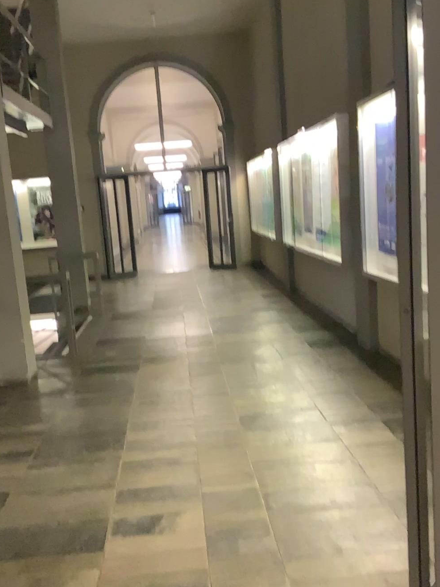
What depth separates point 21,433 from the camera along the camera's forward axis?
15.2 ft

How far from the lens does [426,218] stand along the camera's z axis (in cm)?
214

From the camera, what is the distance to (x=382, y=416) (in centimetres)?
462

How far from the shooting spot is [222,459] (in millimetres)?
4038

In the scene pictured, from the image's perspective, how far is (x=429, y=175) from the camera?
209 cm

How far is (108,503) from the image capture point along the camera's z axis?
3571mm

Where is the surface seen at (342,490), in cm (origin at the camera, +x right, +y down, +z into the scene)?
(61, 98, 355)

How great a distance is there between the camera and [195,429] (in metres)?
4.49

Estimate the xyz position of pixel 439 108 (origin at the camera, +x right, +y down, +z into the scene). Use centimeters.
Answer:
(62, -52, 204)

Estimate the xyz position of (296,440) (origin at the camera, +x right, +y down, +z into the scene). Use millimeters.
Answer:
(455, 878, 4253)

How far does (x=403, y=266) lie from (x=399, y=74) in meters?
0.57

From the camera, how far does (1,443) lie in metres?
4.52

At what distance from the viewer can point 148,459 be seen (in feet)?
13.5
